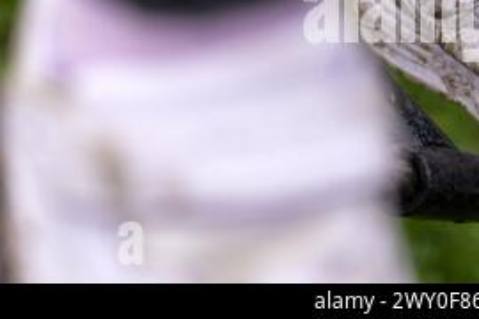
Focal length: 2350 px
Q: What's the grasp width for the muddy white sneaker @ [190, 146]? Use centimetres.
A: 7.9 centimetres
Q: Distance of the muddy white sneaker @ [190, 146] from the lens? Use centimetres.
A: 65.9 centimetres
